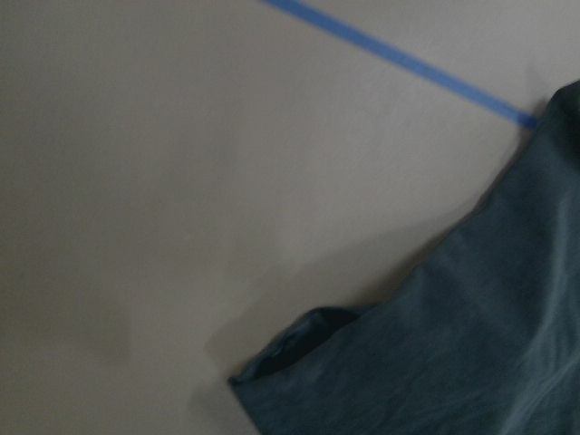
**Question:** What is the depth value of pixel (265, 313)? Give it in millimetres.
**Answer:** 204 mm

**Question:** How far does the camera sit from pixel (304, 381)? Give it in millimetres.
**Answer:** 202 mm

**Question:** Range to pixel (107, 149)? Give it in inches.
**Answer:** 7.4 in

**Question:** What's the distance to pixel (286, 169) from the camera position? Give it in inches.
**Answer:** 8.2 in

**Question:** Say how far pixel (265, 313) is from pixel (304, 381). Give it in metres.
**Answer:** 0.038 m

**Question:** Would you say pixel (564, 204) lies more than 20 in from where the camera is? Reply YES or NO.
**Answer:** NO

